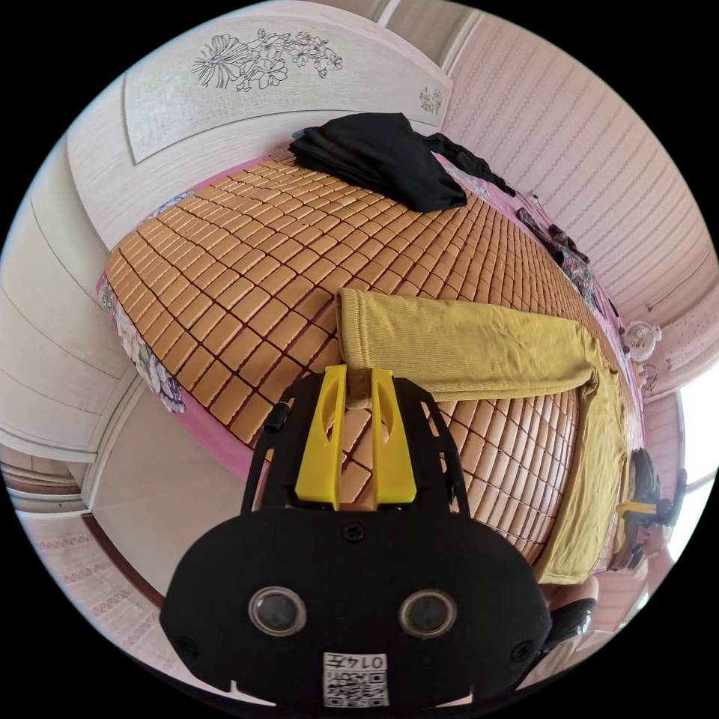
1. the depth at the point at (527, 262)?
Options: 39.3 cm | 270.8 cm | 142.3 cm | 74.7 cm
39.3 cm
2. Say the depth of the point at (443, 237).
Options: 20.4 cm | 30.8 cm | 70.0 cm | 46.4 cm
30.8 cm
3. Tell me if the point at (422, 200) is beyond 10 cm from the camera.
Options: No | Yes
Yes
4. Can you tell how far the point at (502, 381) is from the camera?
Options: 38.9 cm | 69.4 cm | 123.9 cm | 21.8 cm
21.8 cm
